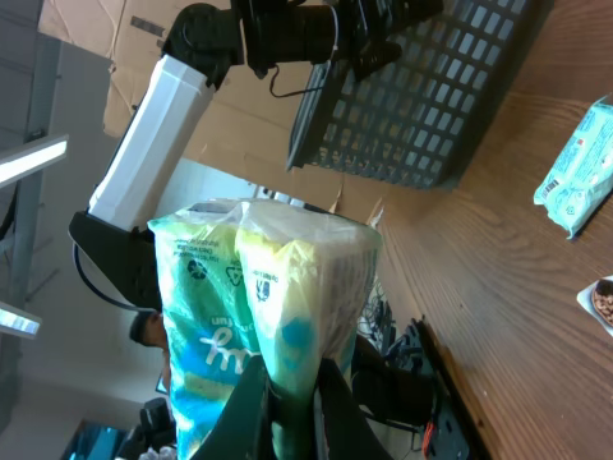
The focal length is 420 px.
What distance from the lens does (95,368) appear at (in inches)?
162.41

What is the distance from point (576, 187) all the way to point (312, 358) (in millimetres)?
427

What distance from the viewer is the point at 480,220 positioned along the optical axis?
0.591 metres

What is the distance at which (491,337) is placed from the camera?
1.607 feet

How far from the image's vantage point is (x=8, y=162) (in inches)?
86.15

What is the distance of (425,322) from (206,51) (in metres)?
0.493

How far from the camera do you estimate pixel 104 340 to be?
4018 mm

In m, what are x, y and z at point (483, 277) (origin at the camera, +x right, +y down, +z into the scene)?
(0.232, 0.063, 0.541)

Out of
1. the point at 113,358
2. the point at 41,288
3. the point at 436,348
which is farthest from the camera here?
the point at 113,358

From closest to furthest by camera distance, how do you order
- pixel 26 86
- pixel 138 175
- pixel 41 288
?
pixel 138 175, pixel 26 86, pixel 41 288

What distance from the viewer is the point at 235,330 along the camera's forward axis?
0.101 meters

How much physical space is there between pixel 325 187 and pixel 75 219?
0.675 m

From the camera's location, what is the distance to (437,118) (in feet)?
2.077

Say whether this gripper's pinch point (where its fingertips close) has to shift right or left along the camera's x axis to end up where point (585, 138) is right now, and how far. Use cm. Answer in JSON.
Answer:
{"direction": "right", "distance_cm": 27.7}

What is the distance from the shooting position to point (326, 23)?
1.445ft

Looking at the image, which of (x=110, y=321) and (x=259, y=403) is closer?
(x=259, y=403)

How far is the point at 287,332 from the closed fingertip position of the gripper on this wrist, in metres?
0.022

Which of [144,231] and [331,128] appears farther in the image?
[331,128]

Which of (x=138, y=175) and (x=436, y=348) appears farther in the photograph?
(x=436, y=348)

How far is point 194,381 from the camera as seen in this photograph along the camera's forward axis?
0.347ft

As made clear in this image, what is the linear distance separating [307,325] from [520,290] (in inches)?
18.11

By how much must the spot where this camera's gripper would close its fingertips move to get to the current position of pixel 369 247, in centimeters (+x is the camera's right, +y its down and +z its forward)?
(1.6, -3.0, 0.5)

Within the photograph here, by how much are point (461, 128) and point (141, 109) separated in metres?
0.470

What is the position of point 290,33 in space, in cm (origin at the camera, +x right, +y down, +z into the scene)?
(-1.7, -20.6, 43.2)

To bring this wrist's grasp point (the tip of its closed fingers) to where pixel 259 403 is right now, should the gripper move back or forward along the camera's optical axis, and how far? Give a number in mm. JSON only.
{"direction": "back", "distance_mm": 23}

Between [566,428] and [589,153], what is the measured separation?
254 mm

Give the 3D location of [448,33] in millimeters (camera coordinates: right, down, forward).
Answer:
(200, -276, 578)
